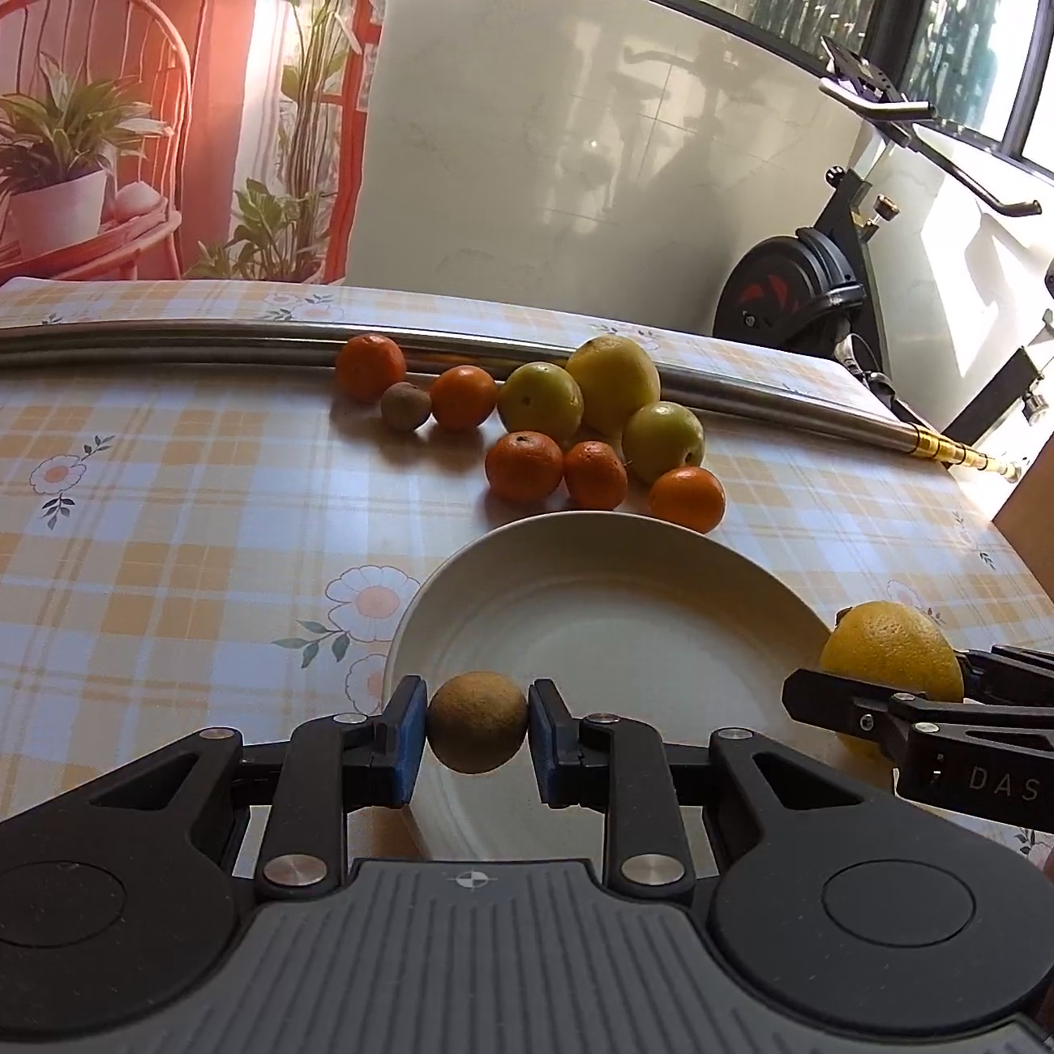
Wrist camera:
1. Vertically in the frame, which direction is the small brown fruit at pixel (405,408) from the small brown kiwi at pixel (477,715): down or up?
up
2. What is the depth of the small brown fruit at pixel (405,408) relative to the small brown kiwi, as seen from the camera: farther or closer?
farther
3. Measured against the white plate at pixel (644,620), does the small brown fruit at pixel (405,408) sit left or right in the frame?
left
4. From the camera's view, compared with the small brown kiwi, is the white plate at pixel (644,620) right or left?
right
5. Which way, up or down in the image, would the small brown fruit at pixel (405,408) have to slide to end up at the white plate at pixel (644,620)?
down
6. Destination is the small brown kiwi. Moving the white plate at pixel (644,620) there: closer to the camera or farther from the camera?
closer
